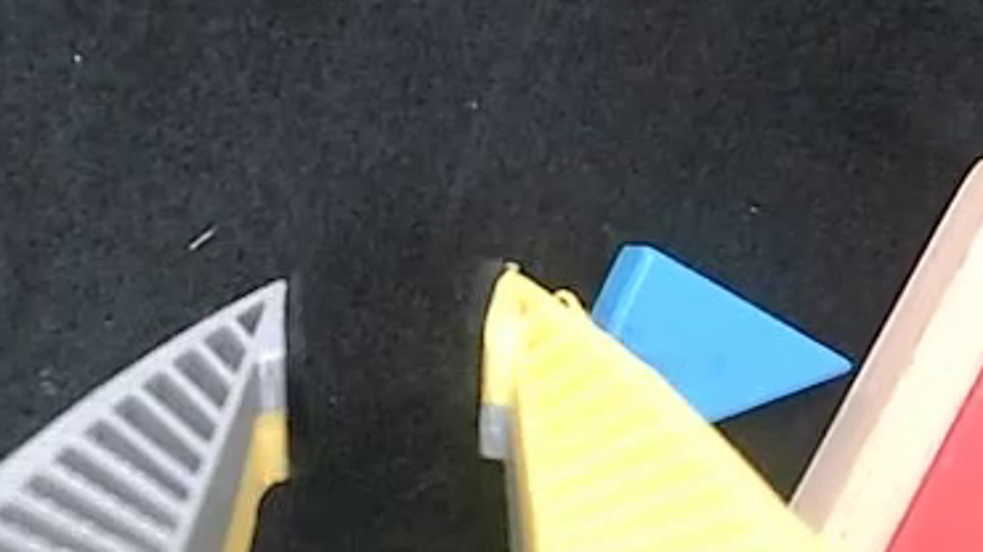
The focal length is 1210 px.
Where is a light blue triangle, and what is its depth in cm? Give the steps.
Position in the image: (710, 341)
Edges: (603, 286), (791, 396)
Size in the image = √((791 − 603)² + (396 − 286)²) = 218 px
True size ≈ 2.9 cm
Distance from the camera = focal length × true size ÷ size in the image = 1210 × 2.9 ÷ 218 = 16.1 cm
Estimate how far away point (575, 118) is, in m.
0.16
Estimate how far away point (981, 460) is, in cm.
15.5
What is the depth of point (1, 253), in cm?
14.8
